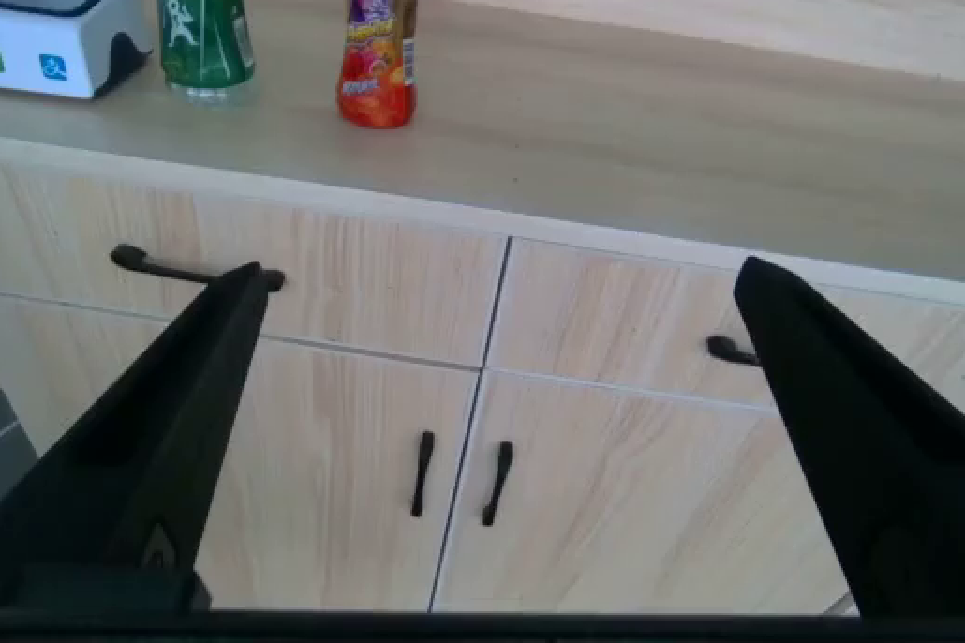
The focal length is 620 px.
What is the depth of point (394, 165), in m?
0.440
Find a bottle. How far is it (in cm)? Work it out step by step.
Location: (377, 83)
Endpoints: (344, 46), (412, 48)
Size in the image = sqrt((412 - 344)**2 + (48 - 46)**2) = 68 px
Actual size ~ 5.0 cm
Depth = focal length * actual size / size in the image = 620 * 5.0 / 68 = 45.6 cm
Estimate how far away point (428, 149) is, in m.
0.464
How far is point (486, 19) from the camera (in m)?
0.700
